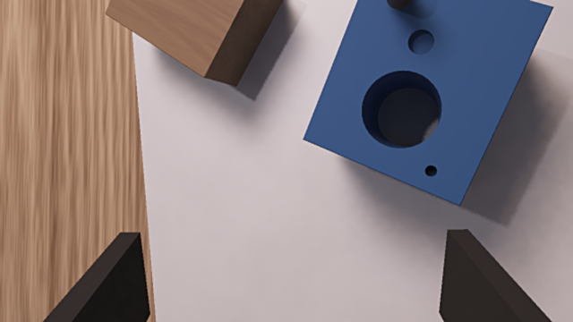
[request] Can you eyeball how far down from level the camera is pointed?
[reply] 71 deg
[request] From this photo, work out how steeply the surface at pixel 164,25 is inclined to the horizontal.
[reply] 0 deg
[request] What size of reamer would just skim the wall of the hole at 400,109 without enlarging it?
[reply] 0.04 meters
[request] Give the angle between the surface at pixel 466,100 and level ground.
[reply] 0 deg
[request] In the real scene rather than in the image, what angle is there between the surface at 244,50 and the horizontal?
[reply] 90 deg
